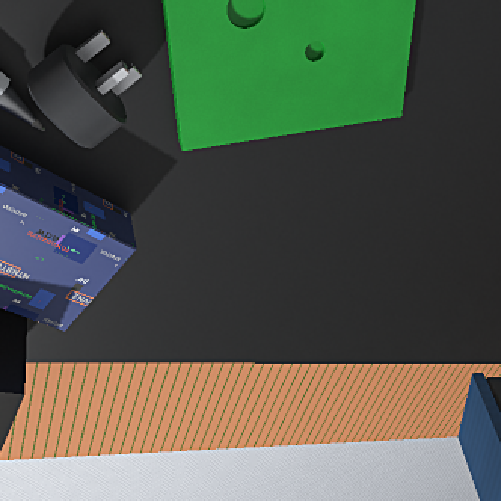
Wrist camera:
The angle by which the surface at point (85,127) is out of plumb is 83 deg.
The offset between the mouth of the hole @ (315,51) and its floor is 4 mm.
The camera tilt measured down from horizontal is 48 deg.
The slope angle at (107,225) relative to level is 89 deg.
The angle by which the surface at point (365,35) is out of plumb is 90 deg.
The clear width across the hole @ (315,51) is 11 mm.
